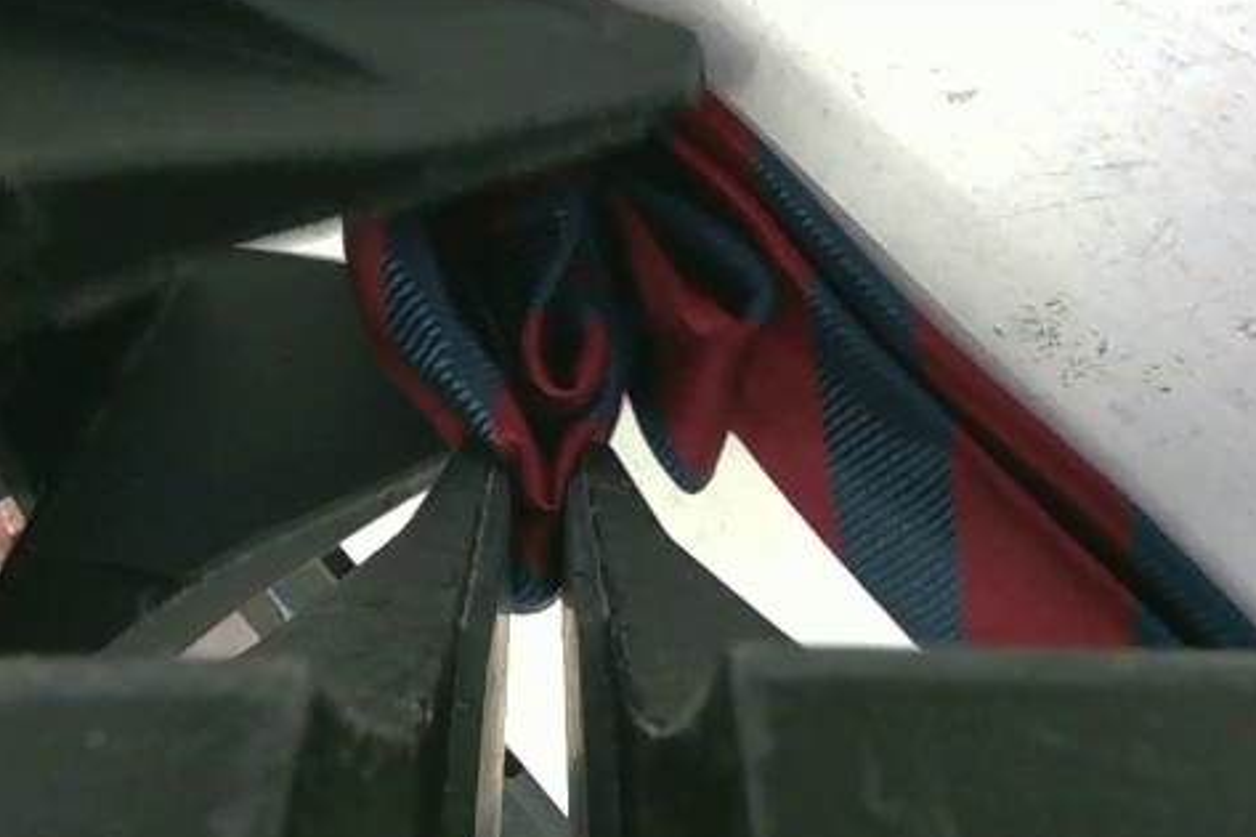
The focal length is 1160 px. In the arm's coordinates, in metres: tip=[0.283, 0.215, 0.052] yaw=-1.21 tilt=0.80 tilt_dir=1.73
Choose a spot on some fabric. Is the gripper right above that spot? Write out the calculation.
Fabric: pixel (657, 277)
Spot straight below the gripper: (647, 381)
Error right in the image ≈ -0.002 m
Error up in the image ≈ 0.016 m
Image right, in the arm's axes = (cos(yaw), sin(yaw)) = (cos(-1.21), sin(-1.21)) = (0.353, -0.936)
Image up, in the arm's axes = (-sin(yaw), cos(yaw)) = (0.936, 0.353)
Move = error right × image right + error up × image up = -0.002 × (0.353, -0.936) + 0.016 × (0.936, 0.353) = (0.014, 0.008) m
Goal = tip + move = (0.283, 0.215) + (0.014, 0.008) = (0.297, 0.223) m
Distance to move = √(0.014² + 0.008²) = 0.016 m
Lined up (within 0.02 m)? 0.016 < 0.02, so yes
